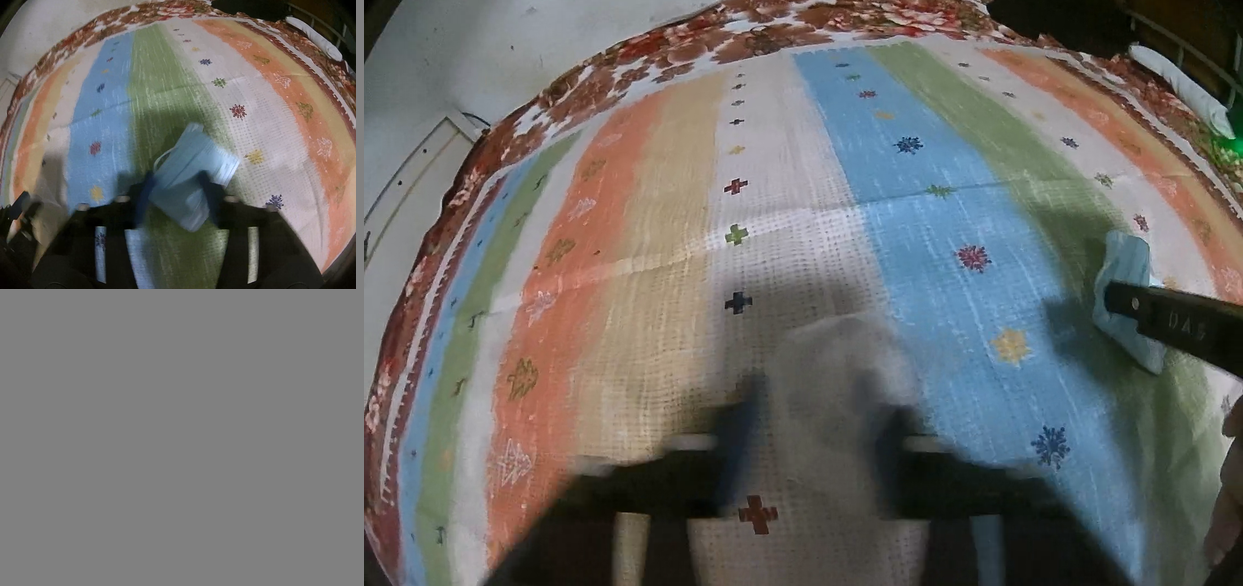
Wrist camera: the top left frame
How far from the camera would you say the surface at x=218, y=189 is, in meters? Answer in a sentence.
The camera is 0.087 meters from the surface at x=218, y=189.

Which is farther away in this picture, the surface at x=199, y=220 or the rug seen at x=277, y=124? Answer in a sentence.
The rug seen at x=277, y=124 is the farther one.

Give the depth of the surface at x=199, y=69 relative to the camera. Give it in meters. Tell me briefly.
Depth: 0.200 meters.

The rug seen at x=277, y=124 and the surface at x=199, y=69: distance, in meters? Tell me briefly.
0.146 meters or so.

